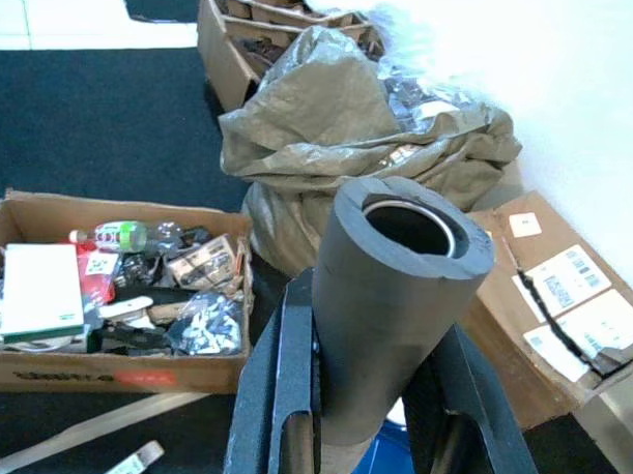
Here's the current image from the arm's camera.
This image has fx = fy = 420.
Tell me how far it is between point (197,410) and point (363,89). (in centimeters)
68.7 centimeters

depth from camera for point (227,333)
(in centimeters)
76.1 centimeters

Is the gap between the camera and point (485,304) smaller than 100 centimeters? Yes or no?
Yes

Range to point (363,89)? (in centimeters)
80.2 centimeters

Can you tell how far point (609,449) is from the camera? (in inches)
35.4 inches

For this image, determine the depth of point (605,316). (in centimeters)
77.6 centimeters

